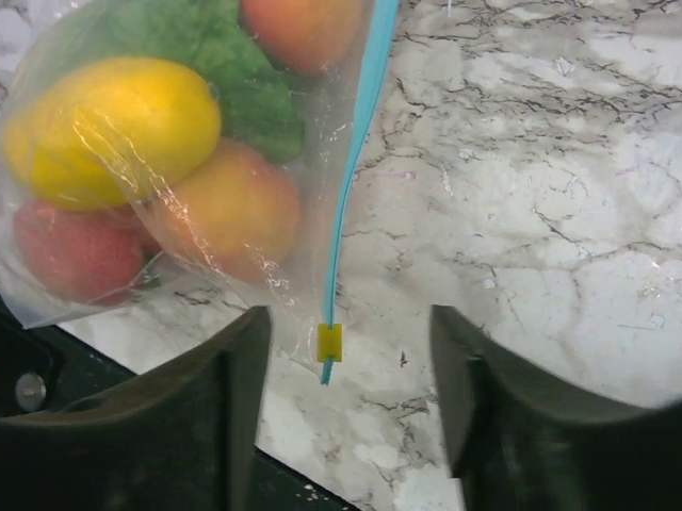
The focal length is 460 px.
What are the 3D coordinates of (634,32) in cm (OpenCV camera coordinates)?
(15.1, -11.5, 22.6)

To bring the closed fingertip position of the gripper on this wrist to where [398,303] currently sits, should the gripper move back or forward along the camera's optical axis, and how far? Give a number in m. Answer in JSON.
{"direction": "forward", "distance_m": 0.117}

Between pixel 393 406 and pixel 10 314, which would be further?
pixel 10 314

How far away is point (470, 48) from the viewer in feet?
0.846

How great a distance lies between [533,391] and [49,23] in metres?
0.462

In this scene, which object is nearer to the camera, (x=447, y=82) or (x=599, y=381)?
(x=599, y=381)

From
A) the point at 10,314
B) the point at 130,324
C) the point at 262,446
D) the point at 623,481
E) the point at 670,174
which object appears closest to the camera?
the point at 623,481

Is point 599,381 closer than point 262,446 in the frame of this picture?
Yes

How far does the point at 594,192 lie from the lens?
0.753 feet

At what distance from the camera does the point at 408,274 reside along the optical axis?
10.43 inches

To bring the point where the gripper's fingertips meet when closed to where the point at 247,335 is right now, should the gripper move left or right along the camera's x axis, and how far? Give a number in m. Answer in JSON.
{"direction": "left", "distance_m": 0.027}

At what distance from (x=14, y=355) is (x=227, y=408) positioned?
36.8cm

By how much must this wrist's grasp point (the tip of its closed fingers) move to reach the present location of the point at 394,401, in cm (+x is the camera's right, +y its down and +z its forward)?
(2.8, 6.5, 11.5)

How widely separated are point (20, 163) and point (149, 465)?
204mm

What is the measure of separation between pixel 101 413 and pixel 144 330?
28.8 centimetres

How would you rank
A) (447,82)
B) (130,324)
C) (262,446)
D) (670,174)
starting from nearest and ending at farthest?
(670,174) < (447,82) < (262,446) < (130,324)

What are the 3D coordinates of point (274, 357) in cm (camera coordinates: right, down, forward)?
(-4.2, 6.5, 29.6)

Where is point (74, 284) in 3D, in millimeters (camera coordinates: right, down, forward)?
(-140, 16, 252)

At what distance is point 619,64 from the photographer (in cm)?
22.8

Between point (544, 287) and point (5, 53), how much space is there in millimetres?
465

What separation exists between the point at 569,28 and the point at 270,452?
0.303m

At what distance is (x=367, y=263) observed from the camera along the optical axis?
27.5 centimetres

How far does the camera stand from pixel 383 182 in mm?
274

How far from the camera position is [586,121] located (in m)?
0.233

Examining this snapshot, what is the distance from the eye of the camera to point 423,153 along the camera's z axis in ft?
0.870

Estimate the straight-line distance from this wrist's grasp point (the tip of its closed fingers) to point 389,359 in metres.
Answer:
0.127

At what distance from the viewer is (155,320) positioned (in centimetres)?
33.3
